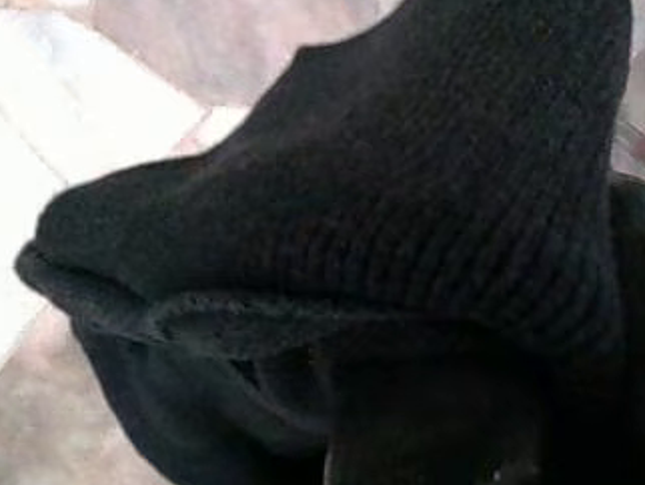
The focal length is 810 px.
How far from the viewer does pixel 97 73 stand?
77.3cm

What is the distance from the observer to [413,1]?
0.248 ft

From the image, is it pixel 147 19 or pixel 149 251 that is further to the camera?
pixel 147 19

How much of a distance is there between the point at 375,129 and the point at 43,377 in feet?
2.30

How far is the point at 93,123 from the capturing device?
76.2 cm

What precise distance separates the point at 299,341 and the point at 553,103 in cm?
2.7

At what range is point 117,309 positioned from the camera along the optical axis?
3.29 inches

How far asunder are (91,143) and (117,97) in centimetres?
4.9

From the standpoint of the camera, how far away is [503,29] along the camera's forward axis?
0.208ft

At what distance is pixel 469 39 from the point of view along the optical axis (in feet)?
0.21

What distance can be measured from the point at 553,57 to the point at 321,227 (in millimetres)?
23

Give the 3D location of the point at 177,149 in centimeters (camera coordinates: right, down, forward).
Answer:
(-12.8, -8.4, 74.4)

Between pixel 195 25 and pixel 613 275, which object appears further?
pixel 195 25

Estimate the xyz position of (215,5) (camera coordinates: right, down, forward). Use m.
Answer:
(-0.099, -0.224, 0.774)

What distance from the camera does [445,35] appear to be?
6.6cm

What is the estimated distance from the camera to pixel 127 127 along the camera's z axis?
0.76m

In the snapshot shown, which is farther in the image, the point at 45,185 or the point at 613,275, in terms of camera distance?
the point at 45,185
